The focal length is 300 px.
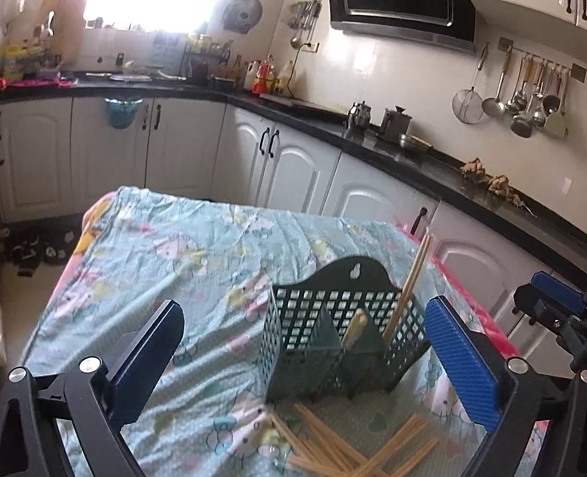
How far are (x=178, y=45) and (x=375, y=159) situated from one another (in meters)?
1.555

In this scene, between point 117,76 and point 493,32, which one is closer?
point 493,32

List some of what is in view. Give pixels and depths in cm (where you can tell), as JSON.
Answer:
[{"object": "dark green slotted utensil holder", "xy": [338, 340]}, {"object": "pale blue cartoon-print cloth", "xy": [184, 262], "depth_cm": 46.6}]

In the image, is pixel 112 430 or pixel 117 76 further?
pixel 117 76

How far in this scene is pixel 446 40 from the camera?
3.268 ft

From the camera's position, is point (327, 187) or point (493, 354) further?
point (327, 187)

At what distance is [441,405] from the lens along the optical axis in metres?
0.323

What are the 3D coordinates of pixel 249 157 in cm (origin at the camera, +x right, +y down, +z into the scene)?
(-21.5, -39.2, 139.5)

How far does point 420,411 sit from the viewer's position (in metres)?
0.315

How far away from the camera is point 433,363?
39.6 cm

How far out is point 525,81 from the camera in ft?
2.745

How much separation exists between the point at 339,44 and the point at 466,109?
90.7cm

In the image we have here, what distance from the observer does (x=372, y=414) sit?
307mm

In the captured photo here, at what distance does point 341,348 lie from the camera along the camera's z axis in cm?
26.2

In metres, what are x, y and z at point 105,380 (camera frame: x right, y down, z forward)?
(-0.052, 0.040, 0.064)

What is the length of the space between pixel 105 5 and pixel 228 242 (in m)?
1.821

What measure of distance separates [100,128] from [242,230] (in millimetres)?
1038

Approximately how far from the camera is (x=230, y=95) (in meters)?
1.418
